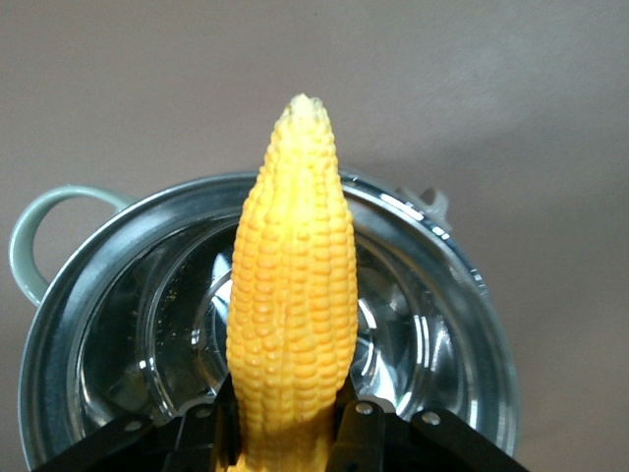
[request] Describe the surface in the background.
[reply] It is a plain, smooth, greyish-brown surface.
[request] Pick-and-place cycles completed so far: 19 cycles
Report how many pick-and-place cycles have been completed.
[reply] 19 cycles
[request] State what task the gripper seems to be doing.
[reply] It seems to be moving an ear of corn into or out of a metal pot.
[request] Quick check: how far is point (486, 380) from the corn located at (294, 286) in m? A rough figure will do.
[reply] 0.11 m
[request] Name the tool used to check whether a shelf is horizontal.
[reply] A spirit level
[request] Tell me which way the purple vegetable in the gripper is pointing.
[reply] The vegetable in the gripper is yellow, not purple, and its tip points toward the top of the photo.
